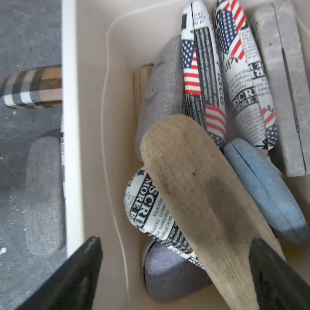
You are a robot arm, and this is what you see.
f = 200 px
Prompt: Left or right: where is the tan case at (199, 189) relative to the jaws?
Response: right

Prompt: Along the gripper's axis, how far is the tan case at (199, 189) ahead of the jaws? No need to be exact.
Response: approx. 4 centimetres

